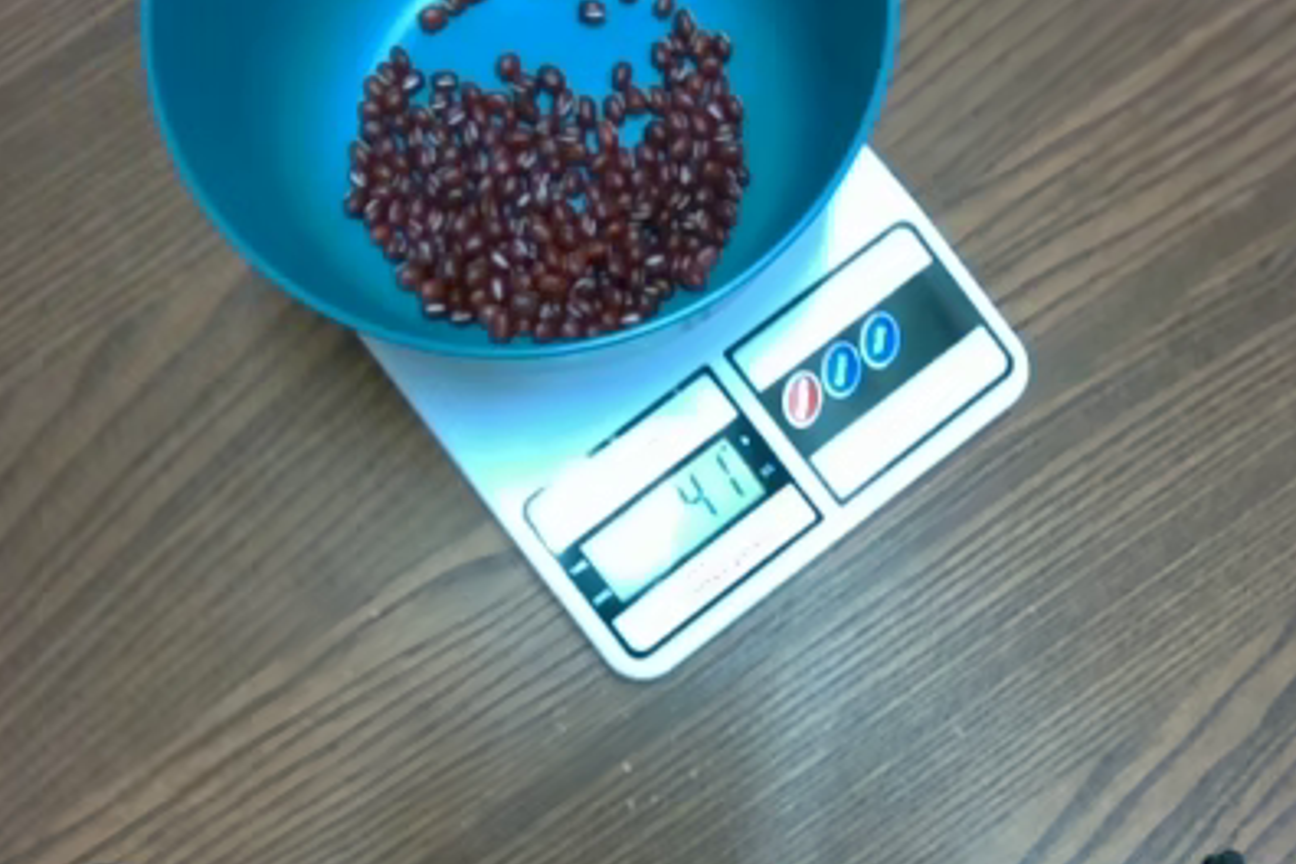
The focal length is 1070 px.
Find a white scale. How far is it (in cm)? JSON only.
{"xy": [682, 456], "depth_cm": 30.3}
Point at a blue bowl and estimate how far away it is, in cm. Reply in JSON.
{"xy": [273, 34], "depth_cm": 27.2}
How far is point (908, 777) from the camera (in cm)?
31.1
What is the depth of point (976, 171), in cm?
33.4
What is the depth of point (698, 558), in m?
0.30
